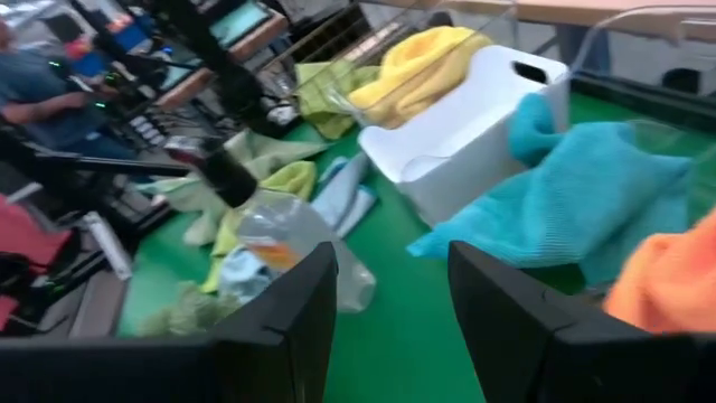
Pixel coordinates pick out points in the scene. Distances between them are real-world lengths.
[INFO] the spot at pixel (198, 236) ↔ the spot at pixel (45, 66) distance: 202.2 cm.
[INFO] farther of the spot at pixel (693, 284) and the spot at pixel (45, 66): The spot at pixel (45, 66).
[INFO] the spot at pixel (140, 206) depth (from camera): 83.1 cm.
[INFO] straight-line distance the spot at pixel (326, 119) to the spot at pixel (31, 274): 71.7 cm.
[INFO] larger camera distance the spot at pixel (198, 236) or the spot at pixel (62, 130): The spot at pixel (62, 130).
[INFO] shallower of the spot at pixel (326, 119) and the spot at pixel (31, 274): The spot at pixel (326, 119).
